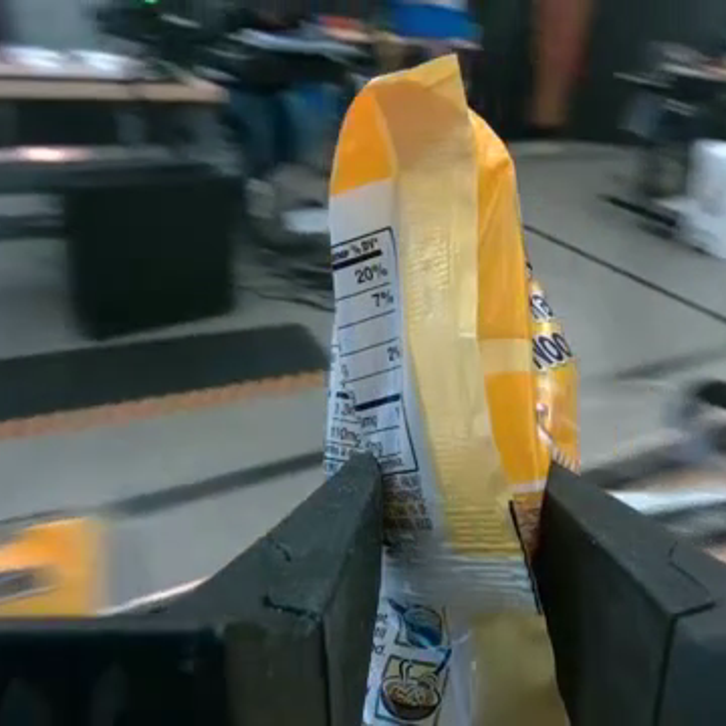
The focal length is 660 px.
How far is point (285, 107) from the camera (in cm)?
338.6
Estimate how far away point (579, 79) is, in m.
5.127
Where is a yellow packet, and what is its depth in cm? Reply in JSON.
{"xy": [446, 535], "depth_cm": 9.4}
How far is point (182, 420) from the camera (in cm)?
197.2
